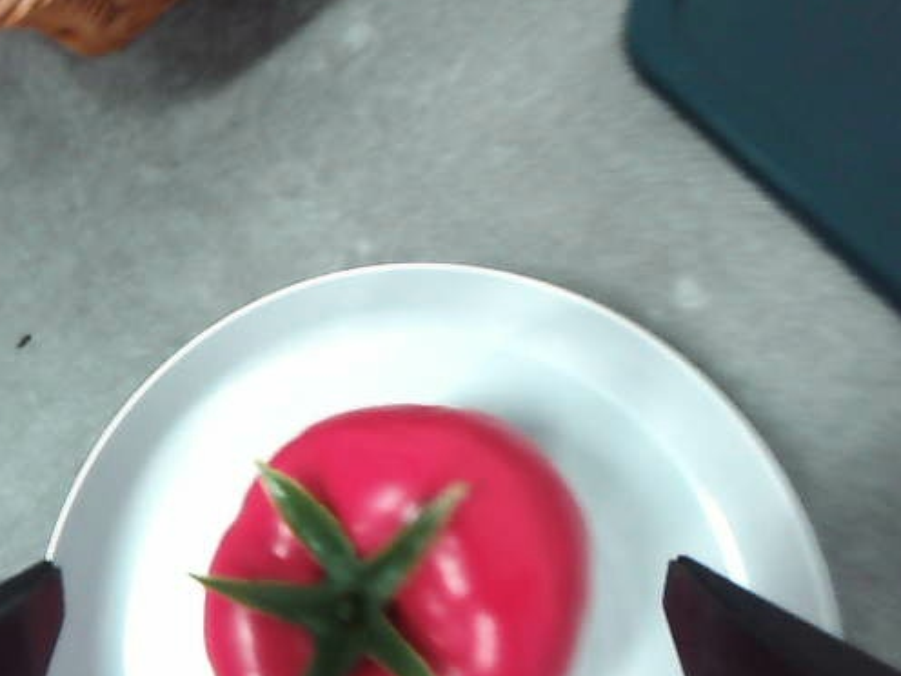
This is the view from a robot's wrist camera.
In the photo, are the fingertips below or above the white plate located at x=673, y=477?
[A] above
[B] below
[B]
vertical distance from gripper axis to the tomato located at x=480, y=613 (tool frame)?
Down by 16 mm.
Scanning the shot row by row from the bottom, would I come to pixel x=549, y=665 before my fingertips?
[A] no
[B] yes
[B]
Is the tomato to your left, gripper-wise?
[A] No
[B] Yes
[A]
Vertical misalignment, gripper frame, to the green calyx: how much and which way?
Down by 17 mm.
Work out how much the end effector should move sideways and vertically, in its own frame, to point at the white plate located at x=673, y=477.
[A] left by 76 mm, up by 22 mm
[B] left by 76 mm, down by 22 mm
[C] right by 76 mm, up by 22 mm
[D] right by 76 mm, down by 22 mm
[D]
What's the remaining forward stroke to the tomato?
15 mm.
